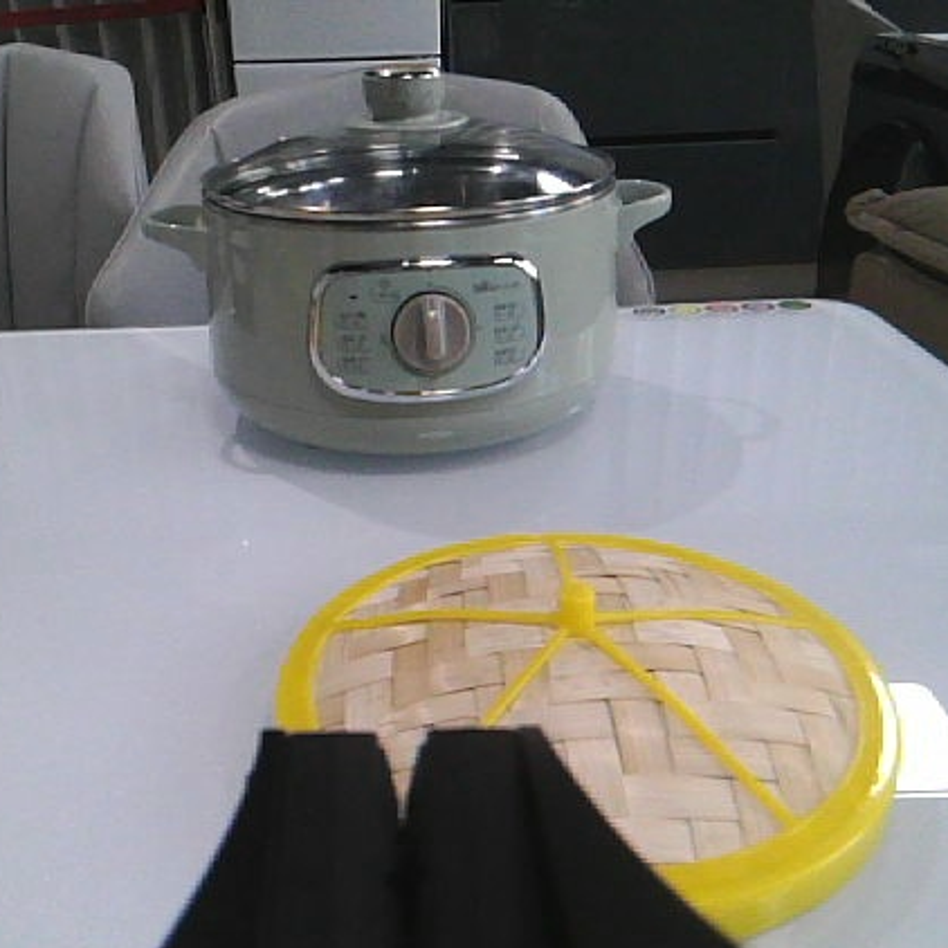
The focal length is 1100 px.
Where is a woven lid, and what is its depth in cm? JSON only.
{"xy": [719, 717], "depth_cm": 36.0}
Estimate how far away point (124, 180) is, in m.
1.388
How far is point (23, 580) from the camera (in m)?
0.523
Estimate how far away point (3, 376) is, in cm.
78.8
